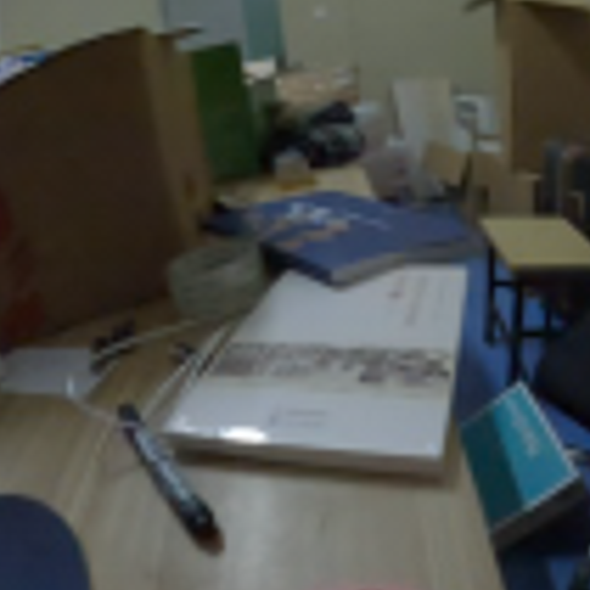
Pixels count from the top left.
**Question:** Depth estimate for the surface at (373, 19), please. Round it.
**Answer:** The surface at (373, 19) sits about 314 cm away.

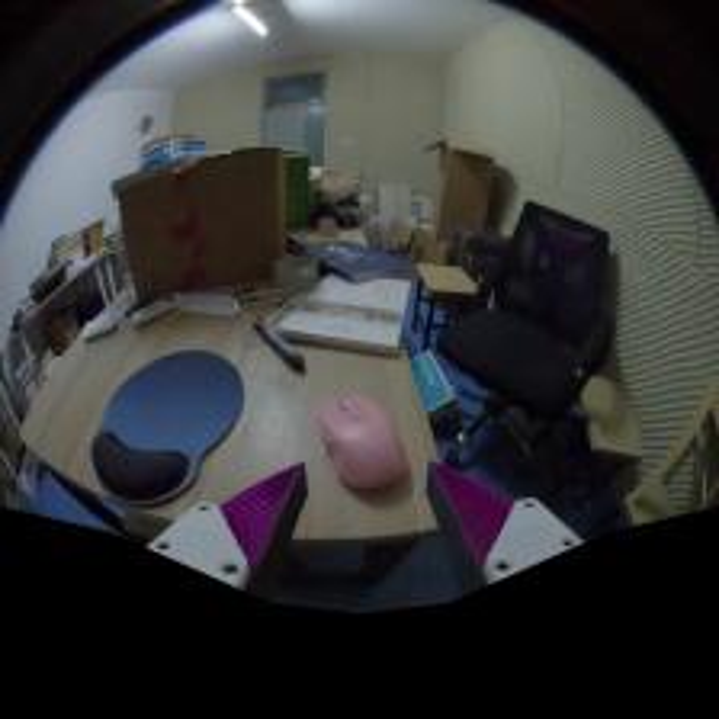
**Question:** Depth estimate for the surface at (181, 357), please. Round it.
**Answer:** The surface at (181, 357) sits about 36 cm away.

